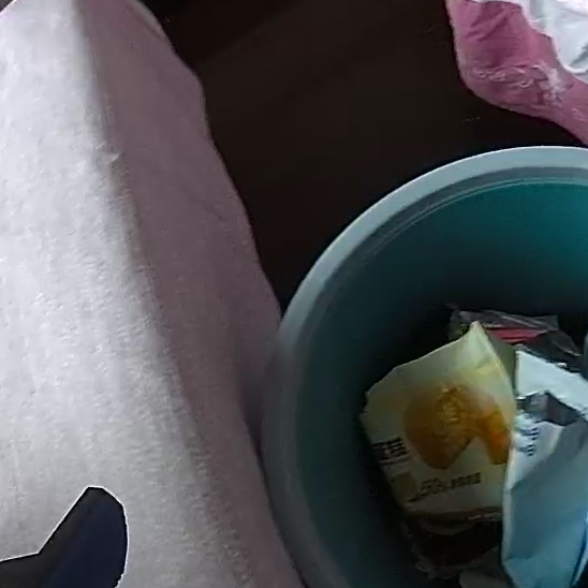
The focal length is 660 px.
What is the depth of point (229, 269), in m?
0.35
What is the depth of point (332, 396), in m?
0.32
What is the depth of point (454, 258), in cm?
33.4
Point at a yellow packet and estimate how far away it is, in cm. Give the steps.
Position in the image: (437, 424)
Opposite edges: (415, 360), (491, 519)
Size in the image = √((491 - 415)² + (519 - 360)²) = 176 px
True size ≈ 9.0 cm
Depth = focal length · true size / size in the image = 660 · 9.0 / 176 = 33.8 cm
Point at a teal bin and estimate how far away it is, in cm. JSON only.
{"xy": [544, 230], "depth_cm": 32.3}
